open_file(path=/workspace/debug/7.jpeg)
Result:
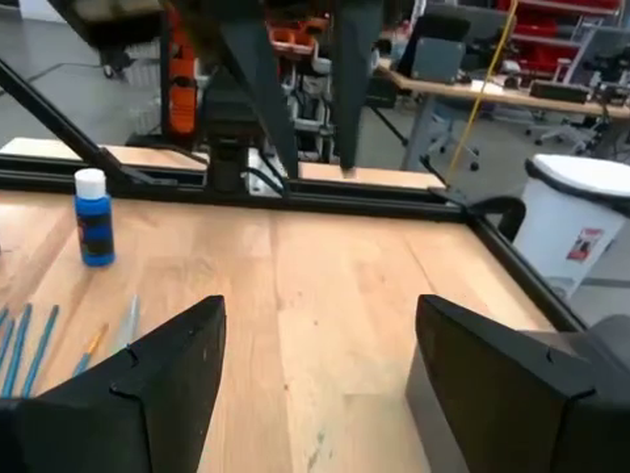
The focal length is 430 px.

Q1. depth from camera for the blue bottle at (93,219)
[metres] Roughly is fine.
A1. 0.40 m

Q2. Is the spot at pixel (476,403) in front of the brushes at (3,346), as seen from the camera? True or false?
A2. true

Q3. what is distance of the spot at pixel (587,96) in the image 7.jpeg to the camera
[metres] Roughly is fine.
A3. 2.33 m

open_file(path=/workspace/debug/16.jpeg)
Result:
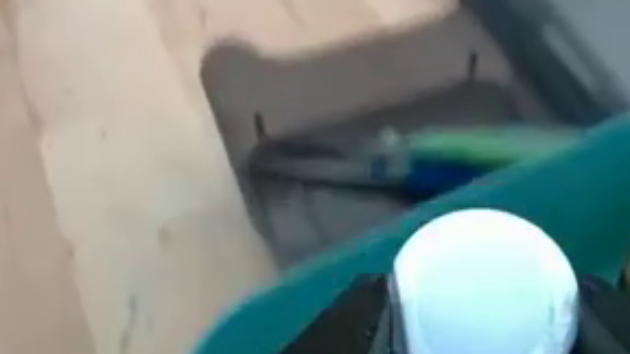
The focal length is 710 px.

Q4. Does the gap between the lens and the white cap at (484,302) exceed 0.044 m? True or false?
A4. true

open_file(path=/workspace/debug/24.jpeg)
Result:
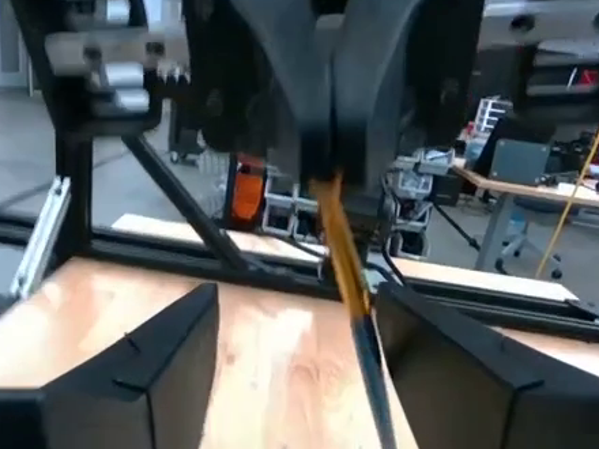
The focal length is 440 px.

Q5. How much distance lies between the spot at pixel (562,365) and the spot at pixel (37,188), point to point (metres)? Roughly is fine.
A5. 3.46 m

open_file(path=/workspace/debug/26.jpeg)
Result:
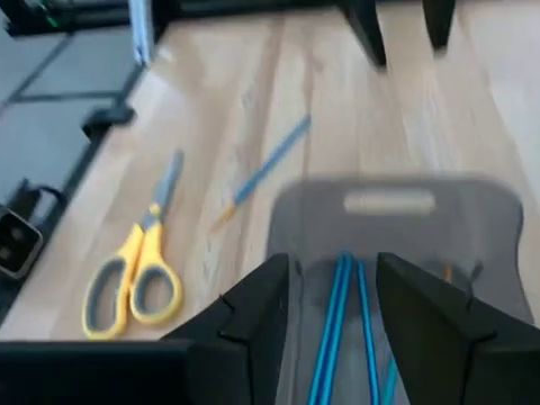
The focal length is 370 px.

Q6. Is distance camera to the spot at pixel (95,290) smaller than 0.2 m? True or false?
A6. false

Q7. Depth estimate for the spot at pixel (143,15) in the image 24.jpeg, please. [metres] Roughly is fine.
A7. 0.13 m

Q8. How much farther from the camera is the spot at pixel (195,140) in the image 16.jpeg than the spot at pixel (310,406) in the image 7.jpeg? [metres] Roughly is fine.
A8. 0.11 m

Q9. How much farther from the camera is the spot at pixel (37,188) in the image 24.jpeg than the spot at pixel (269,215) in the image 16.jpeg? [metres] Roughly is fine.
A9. 2.54 m

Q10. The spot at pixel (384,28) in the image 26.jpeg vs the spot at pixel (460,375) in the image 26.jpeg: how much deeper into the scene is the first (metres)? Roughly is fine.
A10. 0.42 m

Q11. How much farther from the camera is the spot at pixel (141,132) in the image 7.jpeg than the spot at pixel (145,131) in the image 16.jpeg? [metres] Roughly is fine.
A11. 2.28 m

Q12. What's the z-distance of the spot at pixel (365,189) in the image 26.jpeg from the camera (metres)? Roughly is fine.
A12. 0.22 m

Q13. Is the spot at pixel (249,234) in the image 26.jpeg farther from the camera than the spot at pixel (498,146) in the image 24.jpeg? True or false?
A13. false

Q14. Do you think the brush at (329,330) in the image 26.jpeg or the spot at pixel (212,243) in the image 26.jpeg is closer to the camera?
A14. the brush at (329,330) in the image 26.jpeg

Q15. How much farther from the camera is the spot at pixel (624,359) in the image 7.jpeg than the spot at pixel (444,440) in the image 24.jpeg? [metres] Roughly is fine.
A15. 0.29 m

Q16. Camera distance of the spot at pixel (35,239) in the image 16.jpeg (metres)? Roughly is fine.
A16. 0.41 m

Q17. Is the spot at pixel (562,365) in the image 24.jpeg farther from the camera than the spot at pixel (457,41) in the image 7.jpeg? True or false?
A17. false

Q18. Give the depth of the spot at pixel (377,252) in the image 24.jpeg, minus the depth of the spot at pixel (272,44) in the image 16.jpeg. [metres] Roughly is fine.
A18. 0.16 m

